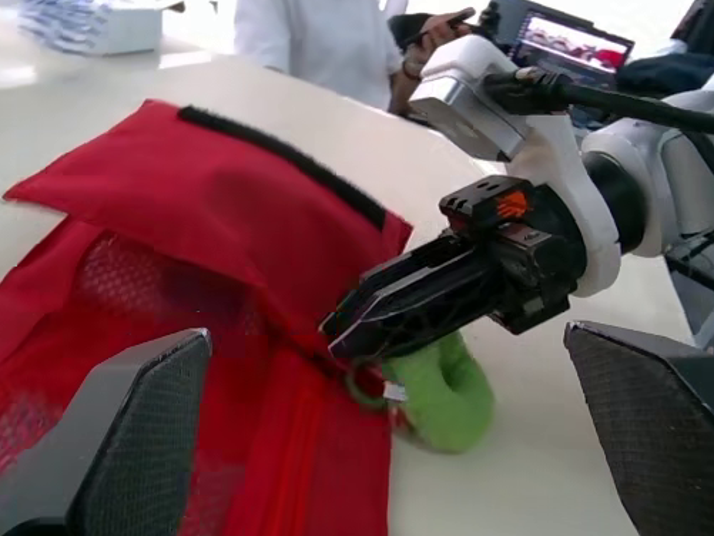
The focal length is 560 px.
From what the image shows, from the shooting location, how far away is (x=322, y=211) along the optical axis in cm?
27.1

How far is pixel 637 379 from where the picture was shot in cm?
8.2

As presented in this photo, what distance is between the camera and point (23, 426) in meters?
0.17

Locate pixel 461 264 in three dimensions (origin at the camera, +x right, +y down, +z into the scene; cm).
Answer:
(4.2, -0.1, 22.7)

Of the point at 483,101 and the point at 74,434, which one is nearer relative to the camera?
the point at 74,434

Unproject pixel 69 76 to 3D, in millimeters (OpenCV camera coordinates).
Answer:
(-269, -179, 518)

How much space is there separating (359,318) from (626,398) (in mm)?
149

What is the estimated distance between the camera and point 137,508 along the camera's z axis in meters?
0.07

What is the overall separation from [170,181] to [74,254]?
5.0 cm

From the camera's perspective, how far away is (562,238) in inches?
8.18

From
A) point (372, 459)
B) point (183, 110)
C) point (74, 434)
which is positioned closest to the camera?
point (74, 434)

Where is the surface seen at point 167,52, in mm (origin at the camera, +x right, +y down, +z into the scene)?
(-239, -272, 707)

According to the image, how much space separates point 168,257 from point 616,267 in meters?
0.19

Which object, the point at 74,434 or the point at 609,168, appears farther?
the point at 609,168

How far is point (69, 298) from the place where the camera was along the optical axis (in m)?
0.22

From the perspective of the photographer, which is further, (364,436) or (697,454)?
(364,436)

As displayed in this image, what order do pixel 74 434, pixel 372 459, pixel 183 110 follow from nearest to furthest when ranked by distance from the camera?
pixel 74 434, pixel 372 459, pixel 183 110

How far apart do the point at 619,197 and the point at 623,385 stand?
191 mm

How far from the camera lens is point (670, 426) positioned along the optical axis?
2.87 inches

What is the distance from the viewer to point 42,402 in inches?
7.15

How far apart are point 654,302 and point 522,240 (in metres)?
0.29

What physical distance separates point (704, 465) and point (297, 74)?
1.05m

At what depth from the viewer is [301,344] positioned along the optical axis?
0.24 m
